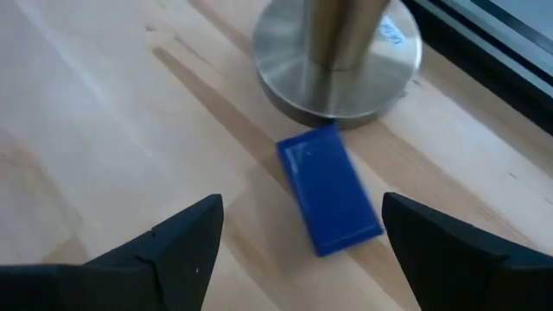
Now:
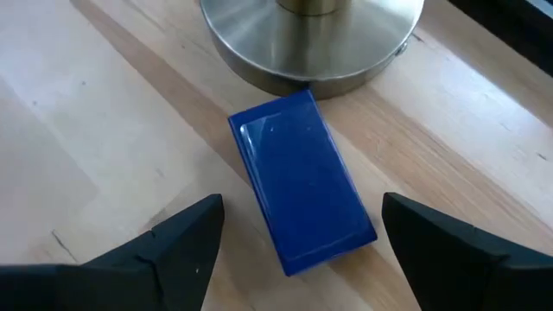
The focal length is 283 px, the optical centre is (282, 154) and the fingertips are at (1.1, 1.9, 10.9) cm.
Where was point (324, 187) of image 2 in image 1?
[345, 194]
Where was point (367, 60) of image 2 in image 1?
[378, 103]
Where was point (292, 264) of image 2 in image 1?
[323, 249]
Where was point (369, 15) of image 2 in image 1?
[380, 70]
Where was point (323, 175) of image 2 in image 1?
[345, 186]
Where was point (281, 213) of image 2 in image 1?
[316, 213]
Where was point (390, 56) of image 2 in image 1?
[396, 99]
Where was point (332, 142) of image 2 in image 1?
[351, 162]
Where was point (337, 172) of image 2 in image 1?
[355, 184]
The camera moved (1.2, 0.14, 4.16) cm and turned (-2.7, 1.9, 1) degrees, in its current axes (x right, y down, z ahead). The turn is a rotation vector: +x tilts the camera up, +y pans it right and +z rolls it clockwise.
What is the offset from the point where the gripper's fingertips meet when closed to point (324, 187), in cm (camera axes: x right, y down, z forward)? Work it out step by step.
Match in image 1: (345, 194)
Lens distortion: small, but the parallax is too slight for a reliable depth
Depth by eye ≈ 9.8 cm
Right of the camera = (x - centre x) × depth / focal length = (324 - 282) × 9.8 / 283 = 1.5 cm
Down from the camera = (y - centre y) × depth / focal length = (187 - 154) × 9.8 / 283 = 1.1 cm
From the fingertips = (right, down, depth) - fingertips = (1.5, 1.1, 9.8) - (1.1, 1.9, 10.9) = (0.4, -0.8, -1.1) cm
Between the fingers? maybe
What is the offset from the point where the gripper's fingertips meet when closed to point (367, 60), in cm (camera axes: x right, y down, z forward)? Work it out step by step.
Match in image 1: (378, 103)
Lens distortion: small
Without the rotation = (378, 103) rotated by (2.7, -1.9, -1) degrees = (368, 88)
Shift in y = 88 - 60 = 28 px
Pixels from centre = 88 - 154 = -66 px
Depth = (focal length × move down - pixels from centre × move ahead) / shift = (283 × 0.14 - (-66) × 4.16) / 28 = (39.62 - (-274.56)) / 28 = 314.18 / 28 = 11.2 cm
Right of the camera = (x - centre x) × depth / focal length = (367 - 282) × 11.2 / 283 = 3.4 cm
Down from the camera = (y - centre y) × depth / focal length = (60 - 154) × 11.2 / 283 = -3.7 cm
From the fingertips = (right, down, depth) - fingertips = (3.4, -3.7, 11.2) - (1.1, 1.9, 10.9) = (2.3, -5.6, 0.3) cm
Between the fingers? no
